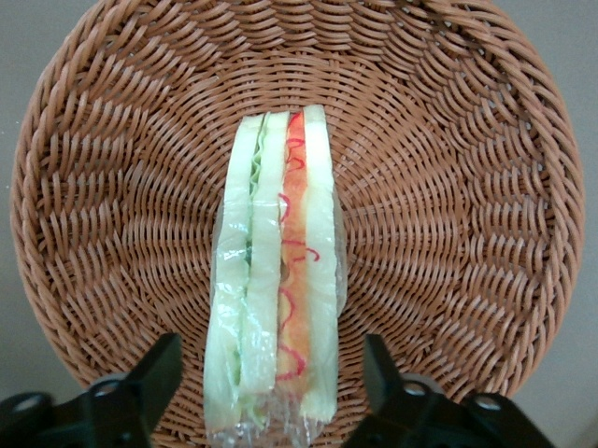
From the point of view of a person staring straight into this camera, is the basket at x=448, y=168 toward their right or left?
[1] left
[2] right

1

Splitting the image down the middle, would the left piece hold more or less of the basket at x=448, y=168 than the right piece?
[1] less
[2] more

1

